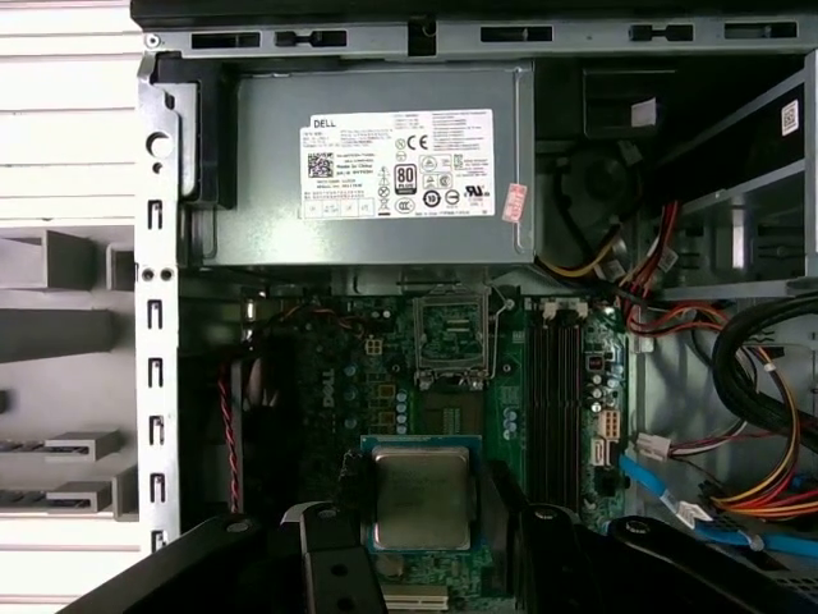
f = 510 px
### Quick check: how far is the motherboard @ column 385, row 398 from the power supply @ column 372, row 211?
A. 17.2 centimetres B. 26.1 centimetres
A

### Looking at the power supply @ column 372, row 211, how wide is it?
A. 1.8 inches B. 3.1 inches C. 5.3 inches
B

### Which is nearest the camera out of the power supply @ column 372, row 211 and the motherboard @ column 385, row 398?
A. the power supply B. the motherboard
A

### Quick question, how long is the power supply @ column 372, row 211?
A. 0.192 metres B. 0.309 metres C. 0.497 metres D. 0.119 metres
D

